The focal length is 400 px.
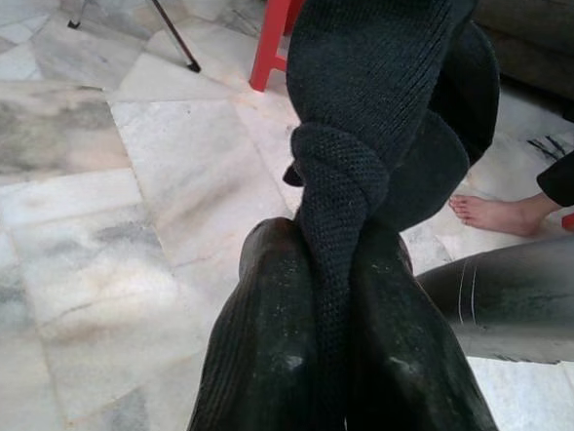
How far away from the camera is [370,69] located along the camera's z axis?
0.086m

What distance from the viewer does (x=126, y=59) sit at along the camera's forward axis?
3.809 ft

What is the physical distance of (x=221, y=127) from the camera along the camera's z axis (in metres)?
1.096

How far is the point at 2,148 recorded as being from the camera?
94.3 centimetres

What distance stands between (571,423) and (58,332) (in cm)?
109.5

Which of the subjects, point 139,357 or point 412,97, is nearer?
point 412,97

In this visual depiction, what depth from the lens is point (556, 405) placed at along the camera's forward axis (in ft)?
2.868

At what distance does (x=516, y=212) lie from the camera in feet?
3.398

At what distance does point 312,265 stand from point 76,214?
95.7 centimetres

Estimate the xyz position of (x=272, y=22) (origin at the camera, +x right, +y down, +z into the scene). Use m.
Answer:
(-0.039, -0.511, 1.033)

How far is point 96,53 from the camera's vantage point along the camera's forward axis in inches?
45.41

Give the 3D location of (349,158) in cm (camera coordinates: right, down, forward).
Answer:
(1.2, -1.1, 7.4)

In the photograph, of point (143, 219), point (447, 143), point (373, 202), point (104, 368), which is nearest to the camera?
point (373, 202)

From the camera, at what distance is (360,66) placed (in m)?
0.087

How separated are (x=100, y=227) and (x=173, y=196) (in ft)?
0.584

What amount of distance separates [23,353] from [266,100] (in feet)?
2.844

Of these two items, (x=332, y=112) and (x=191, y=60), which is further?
(x=191, y=60)

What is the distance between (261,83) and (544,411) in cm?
109.3

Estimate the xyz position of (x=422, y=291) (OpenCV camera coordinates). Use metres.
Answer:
(0.022, 0.012, 0.064)

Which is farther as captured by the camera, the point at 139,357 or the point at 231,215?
the point at 231,215

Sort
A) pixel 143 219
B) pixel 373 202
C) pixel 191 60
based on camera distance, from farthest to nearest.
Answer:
pixel 191 60
pixel 143 219
pixel 373 202

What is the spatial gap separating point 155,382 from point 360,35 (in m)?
0.800

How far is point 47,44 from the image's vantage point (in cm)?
113.7
